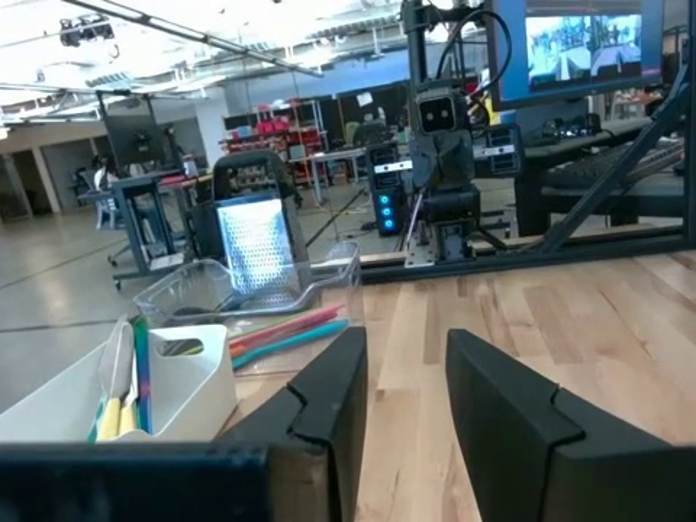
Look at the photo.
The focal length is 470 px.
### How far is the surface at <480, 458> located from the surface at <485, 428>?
7 millimeters

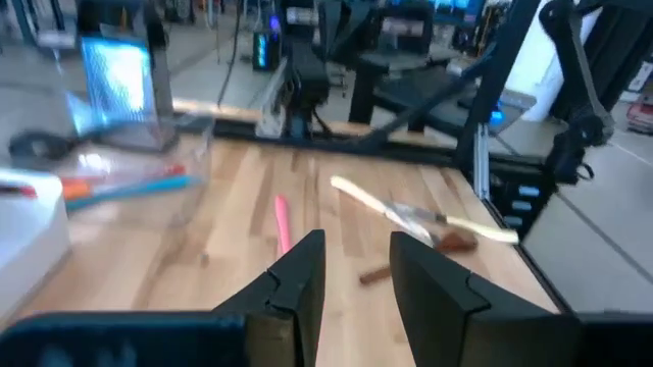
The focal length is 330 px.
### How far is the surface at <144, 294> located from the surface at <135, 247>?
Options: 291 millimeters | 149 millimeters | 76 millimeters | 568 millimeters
76 millimeters

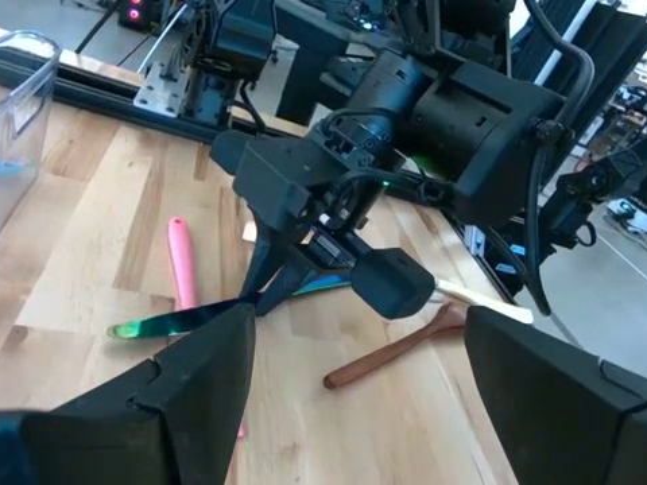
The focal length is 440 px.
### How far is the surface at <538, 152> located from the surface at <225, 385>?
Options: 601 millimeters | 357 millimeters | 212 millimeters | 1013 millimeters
212 millimeters

